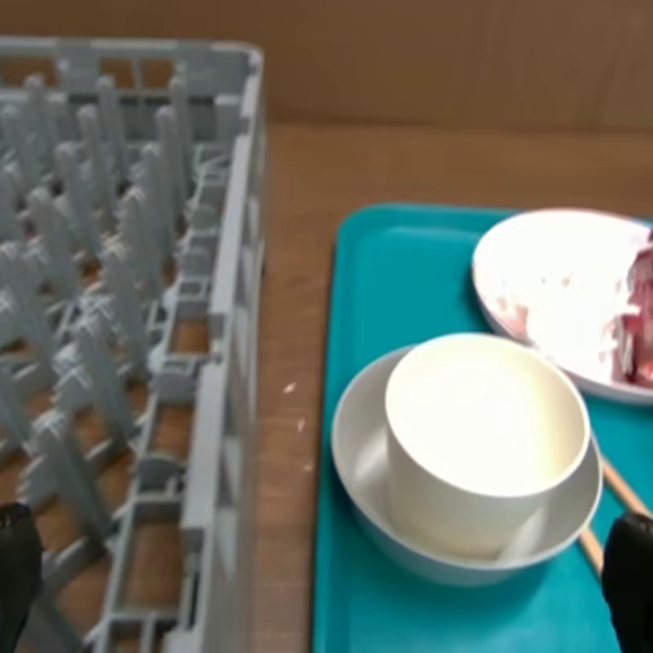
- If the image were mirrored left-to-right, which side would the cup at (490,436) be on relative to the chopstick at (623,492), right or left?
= right
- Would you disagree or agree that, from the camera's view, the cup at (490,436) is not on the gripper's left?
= agree
